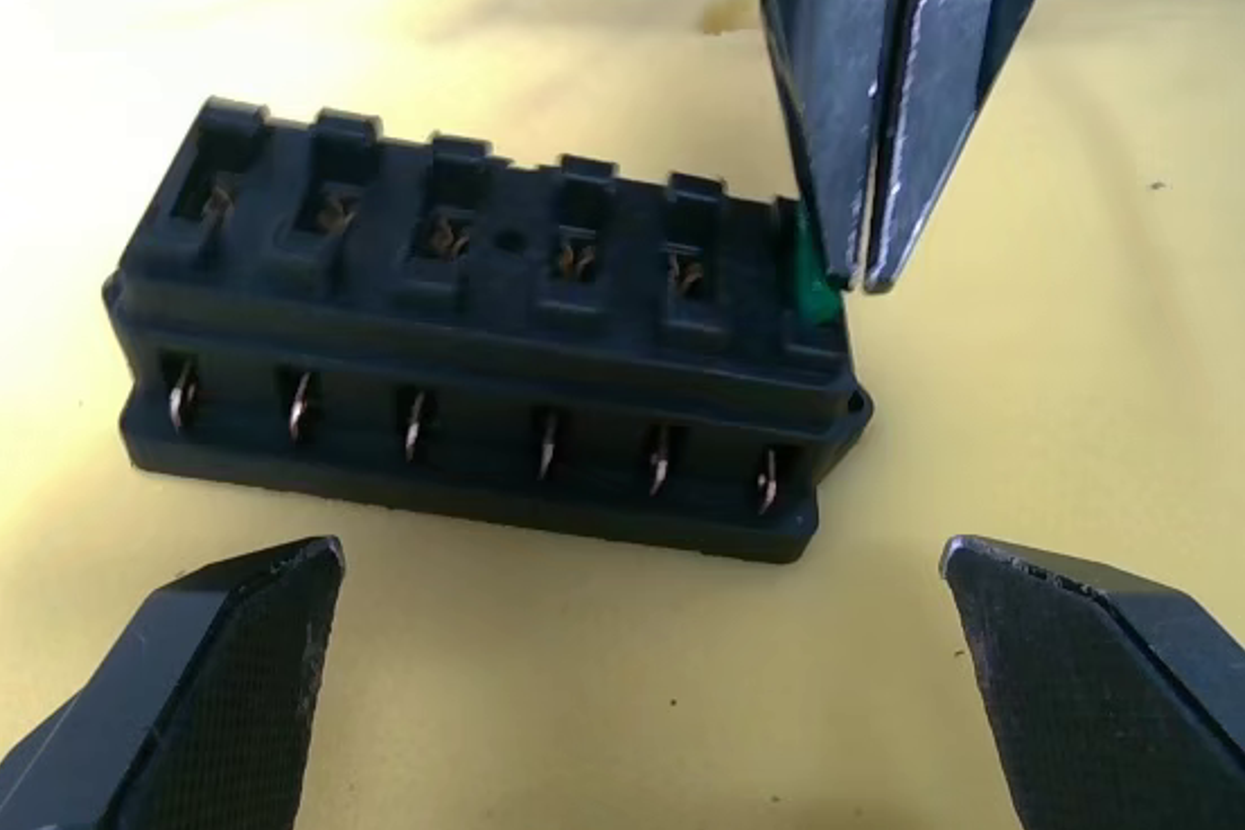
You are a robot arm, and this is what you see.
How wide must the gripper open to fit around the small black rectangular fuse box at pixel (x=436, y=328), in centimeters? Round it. 5 centimeters
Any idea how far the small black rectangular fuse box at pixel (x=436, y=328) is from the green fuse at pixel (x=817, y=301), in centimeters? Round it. 5 centimeters
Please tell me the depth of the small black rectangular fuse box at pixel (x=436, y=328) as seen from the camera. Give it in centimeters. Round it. 11 centimeters
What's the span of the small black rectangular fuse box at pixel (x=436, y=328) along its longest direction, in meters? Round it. 0.09 meters
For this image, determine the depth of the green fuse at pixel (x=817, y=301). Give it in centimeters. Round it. 11 centimeters
